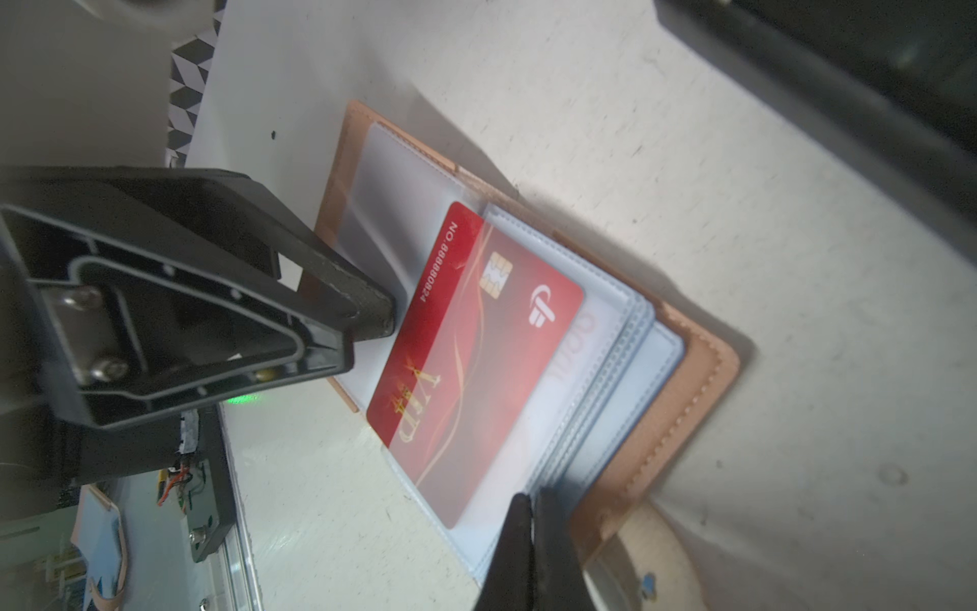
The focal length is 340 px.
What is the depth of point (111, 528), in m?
0.385
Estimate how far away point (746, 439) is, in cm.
7.6
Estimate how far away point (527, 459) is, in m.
0.098
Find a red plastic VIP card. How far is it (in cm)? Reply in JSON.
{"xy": [493, 308], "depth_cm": 10.4}
